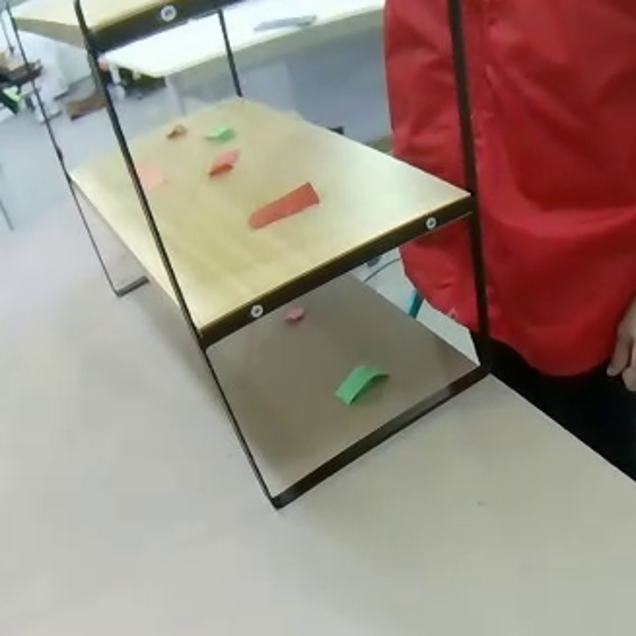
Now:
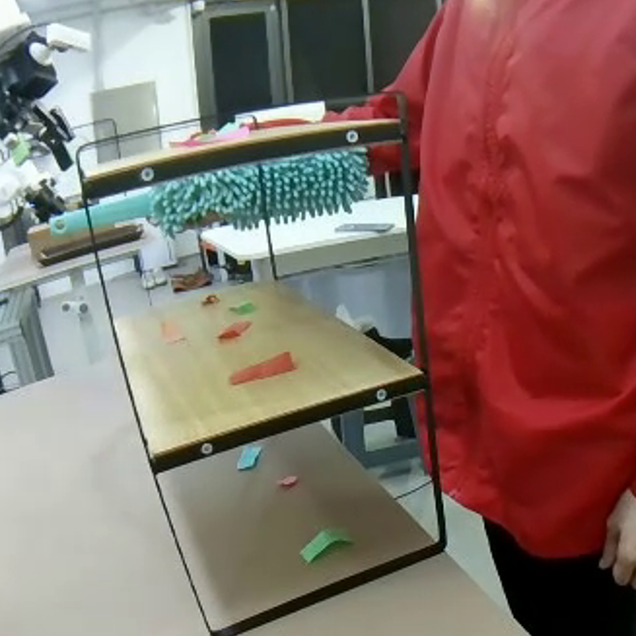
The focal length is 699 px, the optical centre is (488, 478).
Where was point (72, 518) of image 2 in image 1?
[64, 399]
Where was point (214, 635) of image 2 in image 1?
[274, 501]
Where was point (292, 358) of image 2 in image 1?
[314, 189]
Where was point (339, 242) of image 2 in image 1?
[261, 41]
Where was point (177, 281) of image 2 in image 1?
[74, 108]
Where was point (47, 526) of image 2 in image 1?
[38, 414]
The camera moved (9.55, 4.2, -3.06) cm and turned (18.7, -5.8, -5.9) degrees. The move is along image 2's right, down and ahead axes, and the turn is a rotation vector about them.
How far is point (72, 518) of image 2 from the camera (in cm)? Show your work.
Match in image 1: (64, 399)
Lens distortion: too large to triangulate
Depth: about 65.5 cm
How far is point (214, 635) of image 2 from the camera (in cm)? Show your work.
Match in image 1: (274, 501)
Lens distortion: too large to triangulate
Depth: about 50.3 cm
